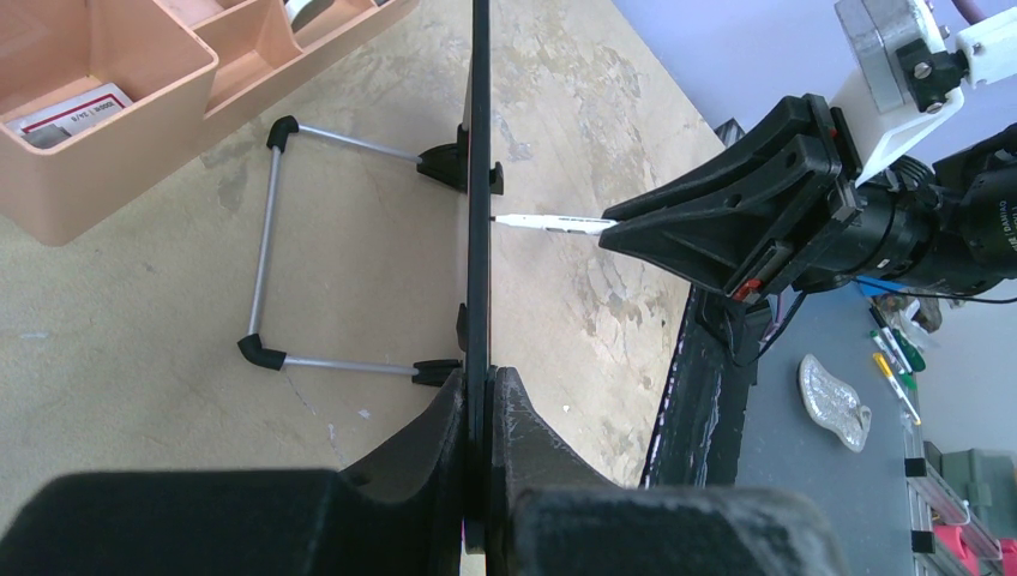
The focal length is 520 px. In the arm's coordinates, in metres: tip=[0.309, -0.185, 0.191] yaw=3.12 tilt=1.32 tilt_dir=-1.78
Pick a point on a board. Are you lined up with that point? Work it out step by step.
Board: pixel (480, 180)
Where the gripper would land, going straight down: (311, 450)
Offset right in the picture ≈ -0.012 m (as if seen from straight overhead; perspective puts the point's pixel right of the landing spot)
Offset up in the picture ≈ 0.057 m
Picture right, in the arm's axes = (cos(yaw), sin(yaw)) = (cos(3.12), sin(3.12)) = (-1.000, 0.022)
Picture up, in the arm's axes = (-sin(yaw), cos(yaw)) = (-0.022, -1.000)
Move = offset right × picture right + offset up × picture up = -0.012 × (-1.000, 0.022) + 0.057 × (-0.022, -1.000) = (0.011, -0.057) m
Goal = tip + move = (0.309, -0.185) + (0.011, -0.057) = (0.320, -0.242) m
Distance to move = √(0.011² + (-0.057)²) = 0.058 m
Lined up (within 0.02 m)? 0.058 ≥ 0.02, so no
